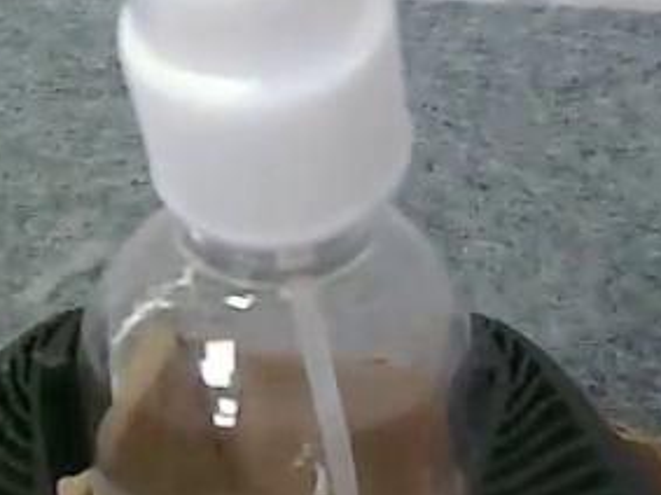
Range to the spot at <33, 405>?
That's 11.3 centimeters.

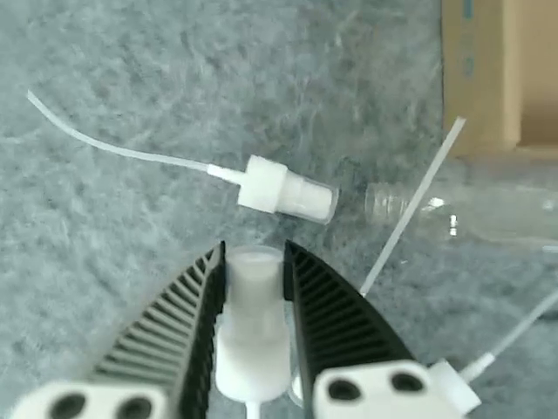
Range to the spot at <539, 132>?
That's 19.7 centimeters.

